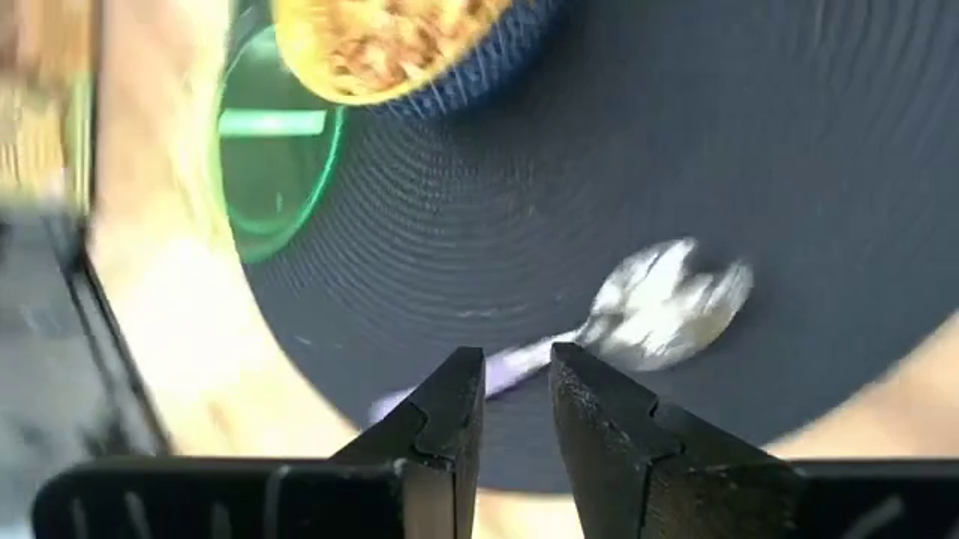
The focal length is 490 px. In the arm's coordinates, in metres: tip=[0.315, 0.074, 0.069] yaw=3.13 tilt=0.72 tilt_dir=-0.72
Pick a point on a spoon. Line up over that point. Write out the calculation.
Spoon: pixel (664, 309)
Going straight down, the gripper lands at: (622, 341)
Gap right in the image ≈ 0.015 m
Gap up in the image ≈ 0.011 m
Image right, in the arm's axes = (cos(yaw), sin(yaw)) = (cos(3.13), sin(3.13)) = (-1.000, 0.012)
Image up, in the arm's axes = (-sin(yaw), cos(yaw)) = (-0.012, -1.000)
Move = gap right · image right + gap up · image up = 0.015 · (-1.000, 0.012) + 0.011 · (-0.012, -1.000) = (-0.015, -0.011) m
New position = tip + move = (0.315, 0.074) + (-0.015, -0.011) = (0.300, 0.063) m
Distance to move = √((-0.015)² + (-0.011)²) = 0.019 m
Lined up before moving (within 0.02 m)? 0.019 < 0.02, so yes
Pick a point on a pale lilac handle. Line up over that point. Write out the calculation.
Pale lilac handle: pixel (517, 361)
Going straight down, the gripper lands at: (622, 341)
Gap right in the image ≈ -0.041 m
Gap up in the image ≈ -0.008 m
Image right, in the arm's axes = (cos(yaw), sin(yaw)) = (cos(3.13), sin(3.13)) = (-1.000, 0.012)
Image up, in the arm's axes = (-sin(yaw), cos(yaw)) = (-0.012, -1.000)
Move = gap right · image right + gap up · image up = -0.041 · (-1.000, 0.012) + (-0.008) · (-0.012, -1.000) = (0.041, 0.008) m
New position = tip + move = (0.315, 0.074) + (0.041, 0.008) = (0.356, 0.082) m
Distance to move = √(0.041² + 0.008²) = 0.042 m
Lined up before moving (within 0.02 m)? 0.042 ≥ 0.02, so no
